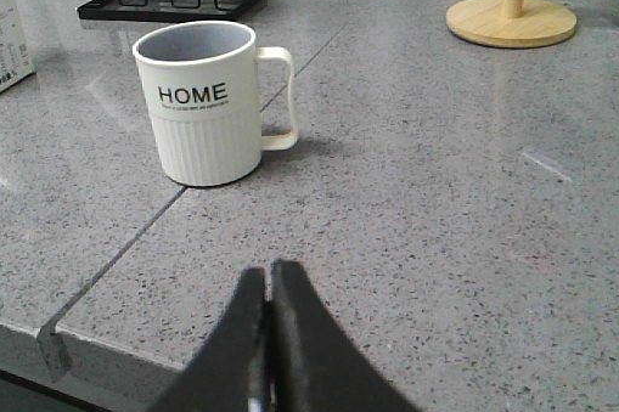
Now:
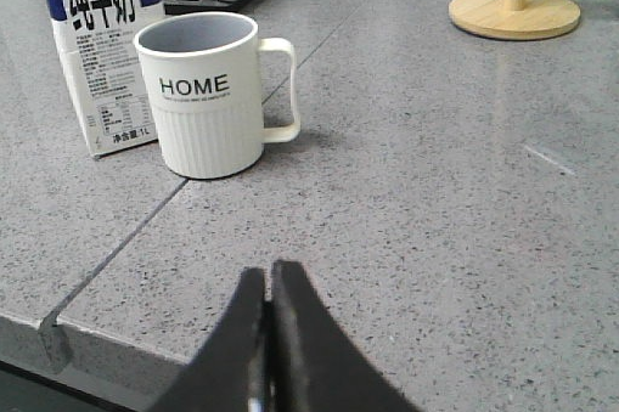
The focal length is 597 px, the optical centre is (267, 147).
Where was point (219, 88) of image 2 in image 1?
[217, 96]
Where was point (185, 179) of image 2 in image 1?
[183, 187]
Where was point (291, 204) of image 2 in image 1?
[289, 212]
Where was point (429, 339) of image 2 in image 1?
[427, 347]
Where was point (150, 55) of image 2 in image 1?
[149, 64]
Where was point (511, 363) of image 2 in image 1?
[508, 371]
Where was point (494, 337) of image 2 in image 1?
[491, 345]
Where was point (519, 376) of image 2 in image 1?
[517, 383]
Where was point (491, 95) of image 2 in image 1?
[489, 103]
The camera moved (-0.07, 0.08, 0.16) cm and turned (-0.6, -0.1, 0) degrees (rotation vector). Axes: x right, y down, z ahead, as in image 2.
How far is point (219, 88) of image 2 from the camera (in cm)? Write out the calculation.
Same point in image 1: (217, 96)
Lens distortion: small
Corrected for the turn = (217, 96) rotated by (0.6, 0.1, 0) degrees = (218, 90)
Disparity in y = 90 - 88 = 2 px, too small to triangulate
Estimated depth ≈ 38.3 cm
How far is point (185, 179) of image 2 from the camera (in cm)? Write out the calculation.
Same point in image 1: (183, 187)
Lens distortion: small
Corrected for the turn = (183, 187) rotated by (0.6, 0.1, 0) degrees = (184, 181)
Disparity in y = 181 - 179 = 2 px, too small to triangulate
Estimated depth ≈ 42.5 cm
